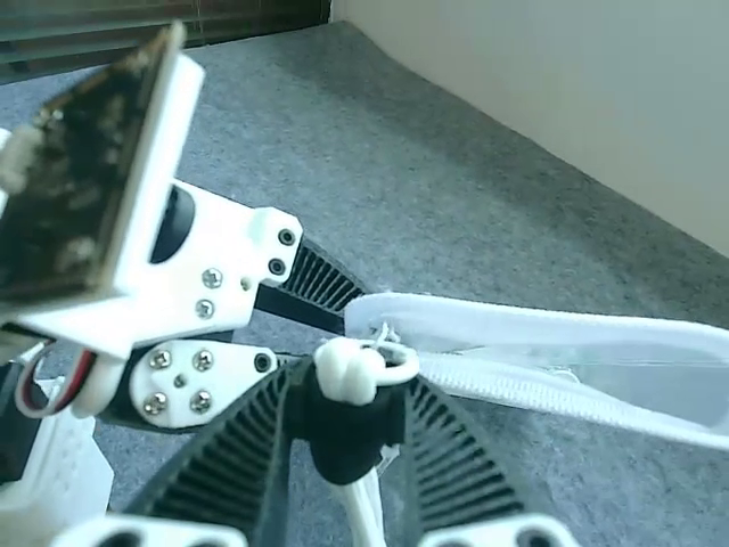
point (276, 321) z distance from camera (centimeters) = 36.0
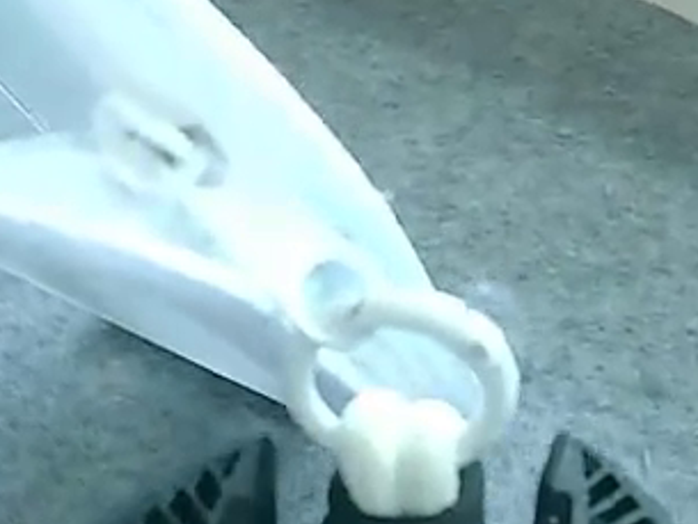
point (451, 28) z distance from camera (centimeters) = 46.7
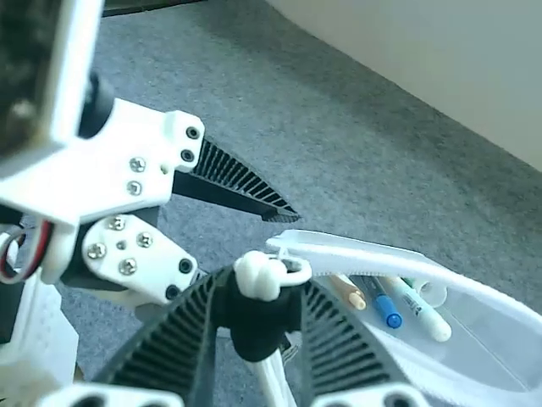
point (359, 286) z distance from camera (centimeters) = 32.0
